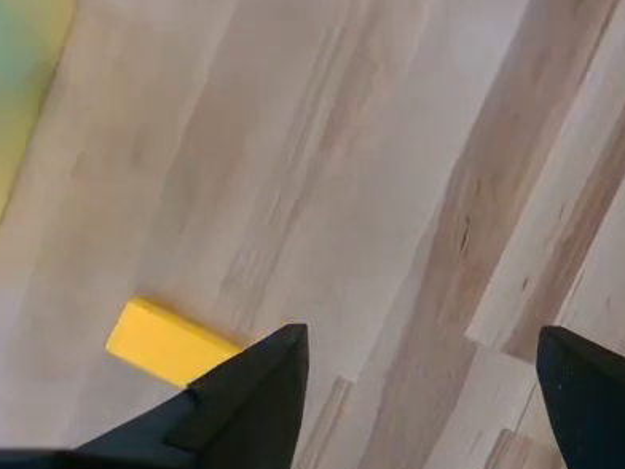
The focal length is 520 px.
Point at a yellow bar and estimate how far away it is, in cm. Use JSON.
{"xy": [168, 340], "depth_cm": 26.1}
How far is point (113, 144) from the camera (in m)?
0.258
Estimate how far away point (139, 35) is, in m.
0.252
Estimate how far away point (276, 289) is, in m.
0.273
